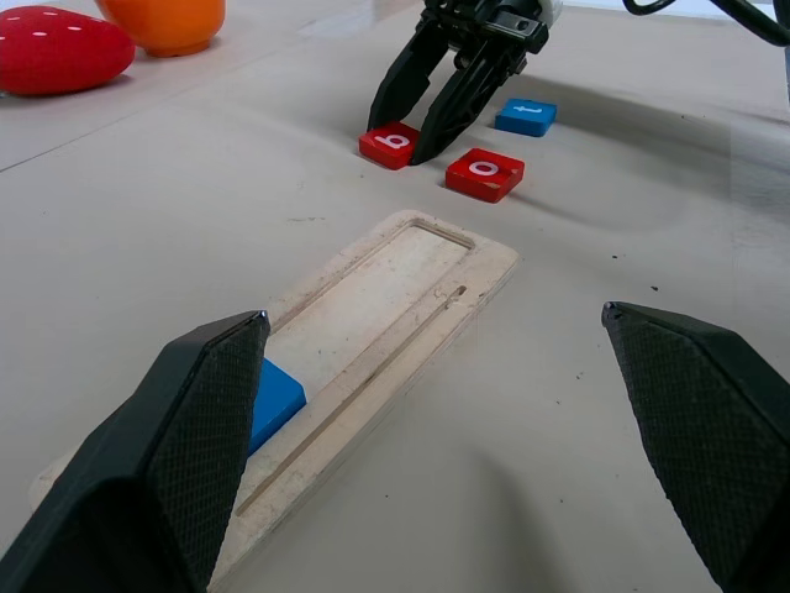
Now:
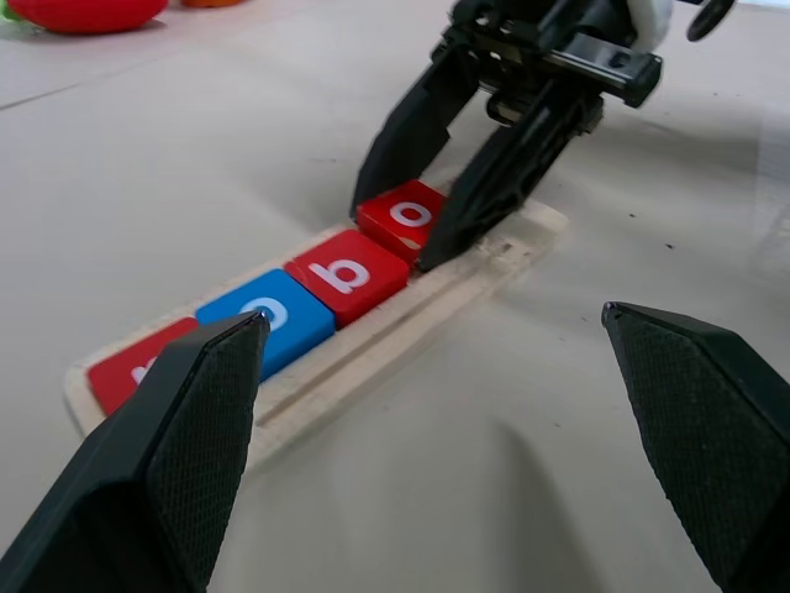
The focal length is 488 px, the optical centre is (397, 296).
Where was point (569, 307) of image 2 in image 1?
[530, 344]
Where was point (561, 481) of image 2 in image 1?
[526, 529]
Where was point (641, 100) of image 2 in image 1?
moved
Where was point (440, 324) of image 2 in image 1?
[402, 374]
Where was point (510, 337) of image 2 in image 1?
[473, 382]
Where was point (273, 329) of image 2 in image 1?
hidden
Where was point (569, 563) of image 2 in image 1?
out of view
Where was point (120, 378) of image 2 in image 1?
hidden
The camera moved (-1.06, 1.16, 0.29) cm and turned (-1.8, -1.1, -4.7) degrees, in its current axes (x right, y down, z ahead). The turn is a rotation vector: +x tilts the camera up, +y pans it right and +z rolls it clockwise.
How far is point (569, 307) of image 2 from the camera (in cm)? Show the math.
Same point in image 1: (530, 344)
Lens distortion: small
Corrected for the turn = (530, 344) rotated by (1.8, 1.1, 4.7) degrees = (536, 340)
Shift in x = 536 - 569 = -33 px
Pixels from centre = 536 - 397 = 139 px
Depth = (focal length × move right - pixels from centre × move ahead) / shift = (488 × (-1.06) - 139 × 0.29) / (-33) = (-517.28 - 40.31) / (-33) = -557.59 / (-33) = 16.9 cm
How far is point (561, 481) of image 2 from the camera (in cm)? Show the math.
Same point in image 1: (526, 529)
Lens distortion: small
Corrected for the turn = (526, 529) rotated by (1.8, 1.1, 4.7) degrees = (515, 522)
Shift in x = 515 - 561 = -46 px
Pixels from centre = 515 - 397 = 118 px
Depth = (focal length × move right - pixels from centre × move ahead) / shift = (488 × (-1.06) - 118 × 0.29) / (-46) = (-517.28 - 34.22) / (-46) = -551.5 / (-46) = 12.0 cm
